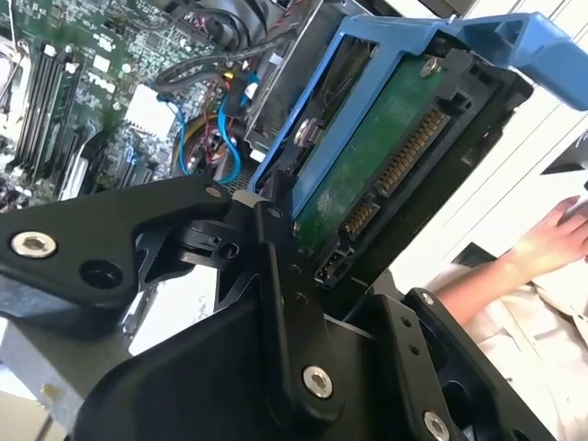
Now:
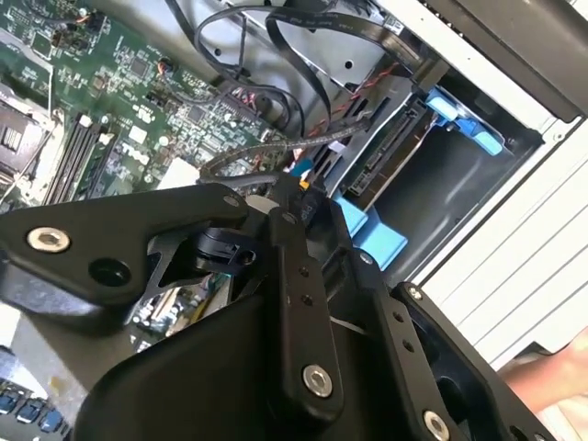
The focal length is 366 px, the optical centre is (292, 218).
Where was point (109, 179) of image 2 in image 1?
[80, 108]
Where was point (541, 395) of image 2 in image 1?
[486, 293]
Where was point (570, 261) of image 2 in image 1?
[498, 165]
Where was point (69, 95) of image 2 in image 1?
[30, 25]
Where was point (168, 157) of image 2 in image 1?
[132, 84]
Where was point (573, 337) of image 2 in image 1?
[515, 242]
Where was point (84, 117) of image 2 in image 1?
[47, 46]
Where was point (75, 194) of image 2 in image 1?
[50, 123]
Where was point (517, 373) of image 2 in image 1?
[465, 278]
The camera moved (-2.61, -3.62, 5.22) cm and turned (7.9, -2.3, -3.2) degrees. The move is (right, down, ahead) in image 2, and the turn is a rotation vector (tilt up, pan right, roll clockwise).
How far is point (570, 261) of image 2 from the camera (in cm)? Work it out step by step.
Same point in image 1: (498, 165)
Lens distortion: small
With the camera's turn undone = (498, 165) rotated by (-7.9, 2.3, 3.2) degrees = (517, 227)
Disparity in x = 517 - 570 = -53 px
Pixels from centre = 517 - 292 = 225 px
Depth = (focal length × move right - pixels from centre × move ahead) / disparity = (366 × (-2.61) - 225 × 5.22) / (-53) = (-955.26 - 1174.5) / (-53) = -2129.76 / (-53) = 40.2 cm
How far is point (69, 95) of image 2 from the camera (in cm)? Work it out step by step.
Same point in image 1: (30, 25)
Lens distortion: small
With the camera's turn undone = (30, 25) rotated by (-7.9, 2.3, 3.2) degrees = (75, 77)
Disparity in y = 77 - 95 = -18 px
Pixels from centre = 77 - 218 = -141 px
Depth = (focal length × move down - pixels from centre × move ahead) / disparity = (366 × (-3.62) - (-141) × 5.22) / (-18) = (-1324.92 - (-736.02)) / (-18) = -588.9 / (-18) = 32.7 cm
